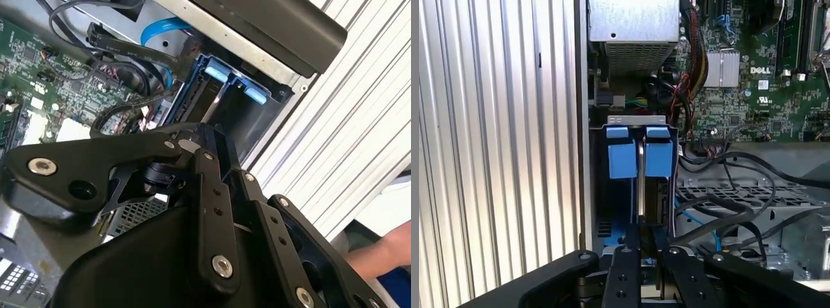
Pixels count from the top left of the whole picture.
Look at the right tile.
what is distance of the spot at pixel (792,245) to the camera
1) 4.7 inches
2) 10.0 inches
2)
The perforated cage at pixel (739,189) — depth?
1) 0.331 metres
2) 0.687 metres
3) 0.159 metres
1)
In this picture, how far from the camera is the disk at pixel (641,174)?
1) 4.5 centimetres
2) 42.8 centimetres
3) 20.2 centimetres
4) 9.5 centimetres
3)
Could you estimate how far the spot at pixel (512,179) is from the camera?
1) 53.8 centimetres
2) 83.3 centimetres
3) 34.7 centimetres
3)
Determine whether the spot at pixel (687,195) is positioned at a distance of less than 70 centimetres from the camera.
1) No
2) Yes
2)
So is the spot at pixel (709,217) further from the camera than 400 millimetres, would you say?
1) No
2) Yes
1)
